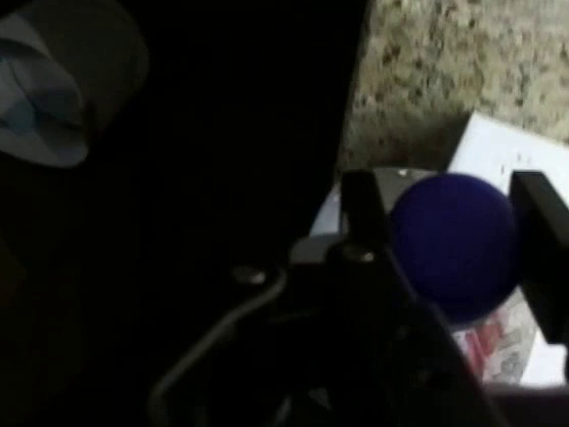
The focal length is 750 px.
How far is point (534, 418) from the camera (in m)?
0.093
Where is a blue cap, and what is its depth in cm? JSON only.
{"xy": [453, 215], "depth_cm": 15.0}
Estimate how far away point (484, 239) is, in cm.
14.9
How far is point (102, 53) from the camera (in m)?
1.798
